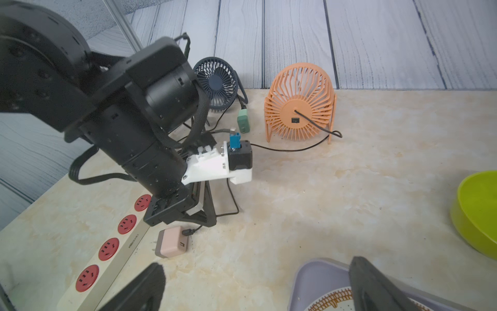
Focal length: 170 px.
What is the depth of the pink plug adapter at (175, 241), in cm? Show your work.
Actual size ≈ 5.4 cm
Edges: (156, 245), (188, 239)
Size in the image = √((188 - 156)² + (245 - 239)²) = 33 px
Depth = focal length × actual size / size in the image = 170 × 5.4 / 33 = 27.8 cm
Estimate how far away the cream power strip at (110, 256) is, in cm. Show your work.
Actual size ≈ 5.1 cm
Edges: (99, 249), (123, 266)
Size in the image = √((123 - 99)² + (266 - 249)²) = 29 px
Depth = focal length × actual size / size in the image = 170 × 5.1 / 29 = 29.9 cm
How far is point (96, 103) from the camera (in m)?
0.140
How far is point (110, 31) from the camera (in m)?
0.605
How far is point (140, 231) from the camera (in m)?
0.332
